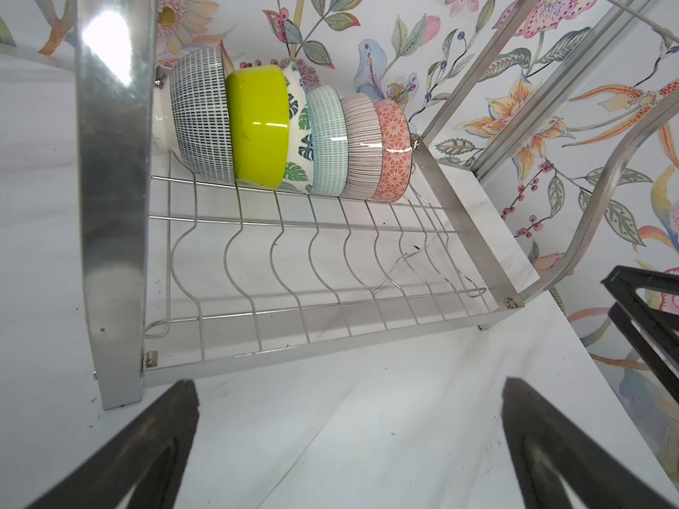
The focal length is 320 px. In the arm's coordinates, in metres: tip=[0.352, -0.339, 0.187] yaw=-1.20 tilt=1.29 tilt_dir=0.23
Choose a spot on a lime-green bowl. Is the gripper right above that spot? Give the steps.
Lime-green bowl: at (258, 125)
Where the gripper would land: (227, 490)
Offset right in the image ≈ -0.053 m (as if seen from straight overhead; perspective puts the point's pixel right of the landing spot)
Offset up in the image ≈ 0.211 m
Image right, in the arm's axes = (cos(yaw), sin(yaw)) = (cos(-1.20), sin(-1.20)) = (0.362, -0.932)
Image up, in the arm's axes = (-sin(yaw), cos(yaw)) = (0.932, 0.362)
Move = offset right * image right + offset up * image up = -0.053 * (0.362, -0.932) + 0.211 * (0.932, 0.362) = (0.177, 0.126) m
Goal = tip + move = (0.352, -0.339) + (0.177, 0.126) = (0.529, -0.213) m
Distance to move = sqrt(0.177^2 + 0.126^2) = 0.217 m
Lined up (within 0.02 m)? 0.217 >= 0.02, so no
